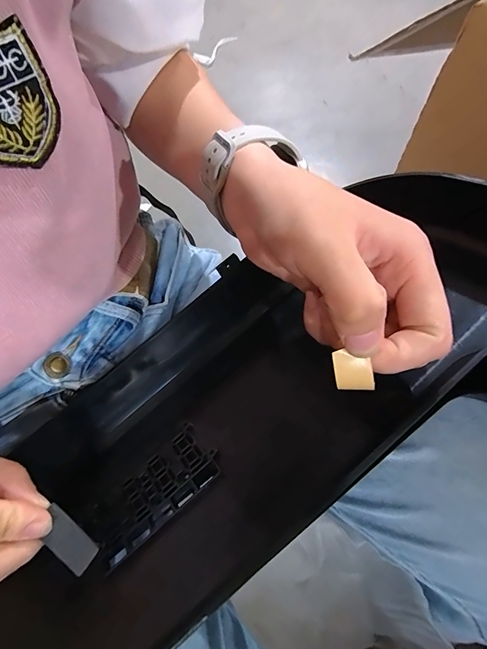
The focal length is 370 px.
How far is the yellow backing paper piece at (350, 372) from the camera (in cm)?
15.7
